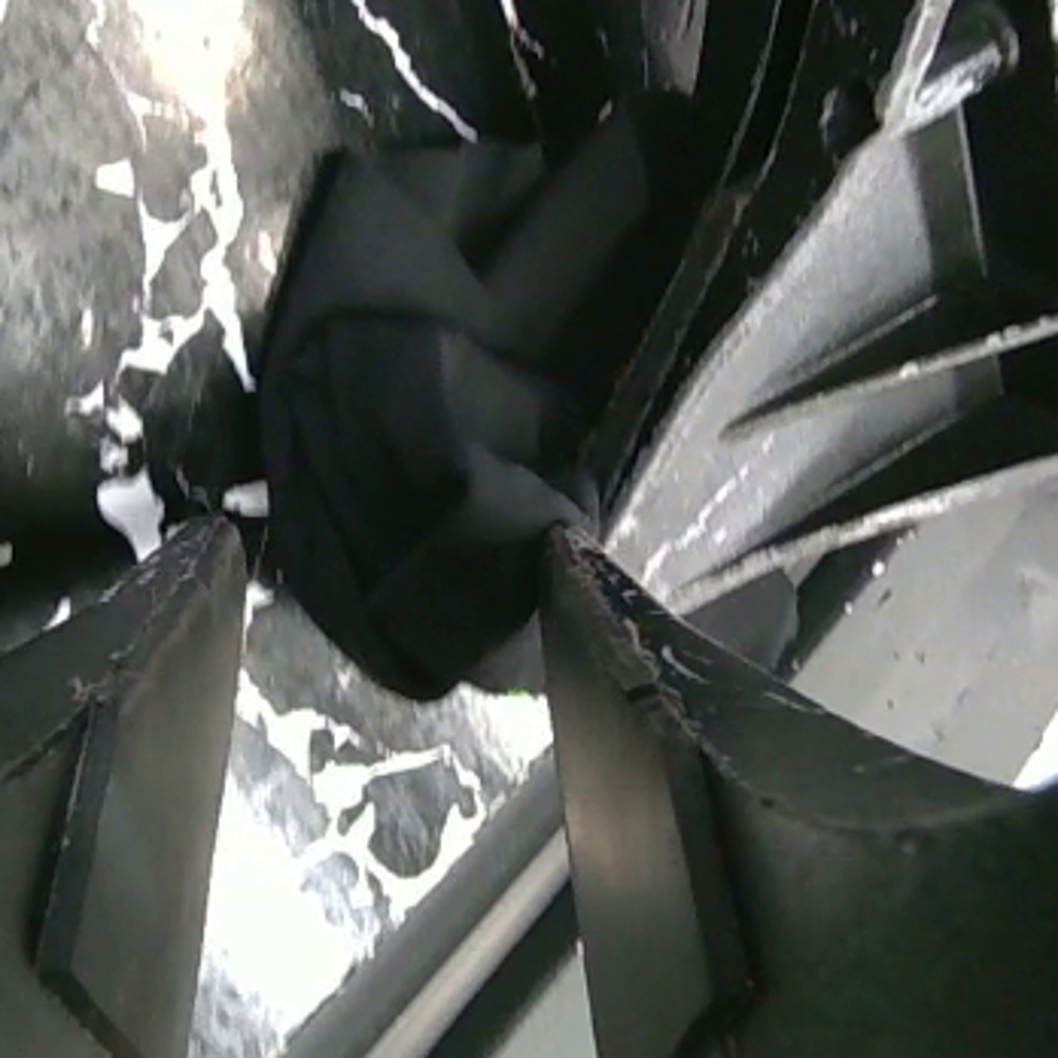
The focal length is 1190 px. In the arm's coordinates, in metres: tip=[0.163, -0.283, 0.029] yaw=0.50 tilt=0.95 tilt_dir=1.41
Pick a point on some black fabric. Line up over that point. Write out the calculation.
Black fabric: pixel (424, 378)
Going straight down, the gripper lands at: (358, 546)
Error right in the image ≈ 0.011 m
Error up in the image ≈ 0.022 m
Image right, in the arm's axes = (cos(yaw), sin(yaw)) = (cos(0.50), sin(0.50)) = (0.878, 0.479)
Image up, in the arm's axes = (-sin(yaw), cos(yaw)) = (-0.479, 0.878)
Move = error right × image right + error up × image up = 0.011 × (0.878, 0.479) + 0.022 × (-0.479, 0.878) = (-0.001, 0.025) m
New position = tip + move = (0.163, -0.283) + (-0.001, 0.025) = (0.162, -0.258) m
Distance to move = √((-0.001)² + 0.025²) = 0.025 m
Lined up to begin with (within 0.02 m)? 0.025 ≥ 0.02, so no
